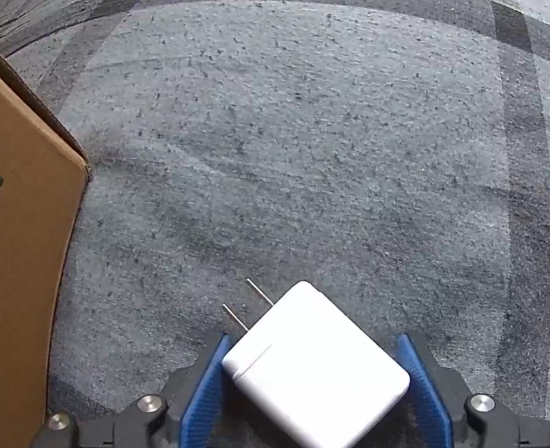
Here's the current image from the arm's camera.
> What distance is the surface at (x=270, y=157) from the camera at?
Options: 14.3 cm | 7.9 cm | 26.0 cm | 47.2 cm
14.3 cm
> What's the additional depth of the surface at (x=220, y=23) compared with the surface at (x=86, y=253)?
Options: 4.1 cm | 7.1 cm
4.1 cm
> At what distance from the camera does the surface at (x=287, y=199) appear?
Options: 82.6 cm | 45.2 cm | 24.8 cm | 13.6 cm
13.6 cm
